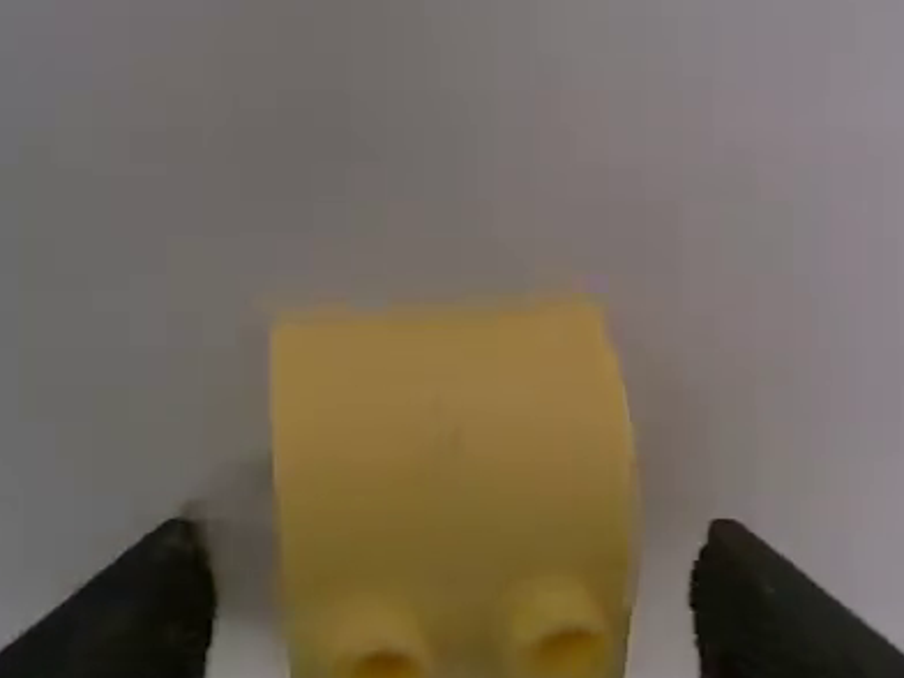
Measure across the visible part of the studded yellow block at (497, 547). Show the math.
Physical size ≈ 3.1 cm
Edge pixels: (277, 555), (637, 542)
Size in the image = sqrt((637 - 277)^2 + (555 - 542)^2) = 360 px
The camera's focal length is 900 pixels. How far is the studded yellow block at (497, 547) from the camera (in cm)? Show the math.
Depth = focal length * physical size / size in the image = 900 * 3.1 / 360 = 7.8 cm
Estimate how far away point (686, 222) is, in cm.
9.2
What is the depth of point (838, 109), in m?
0.090
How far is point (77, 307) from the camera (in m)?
0.086
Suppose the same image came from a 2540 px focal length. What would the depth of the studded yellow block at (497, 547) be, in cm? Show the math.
Depth = focal length * physical size / size in the image = 2540 * 3.1 / 360 = 21.9 cm
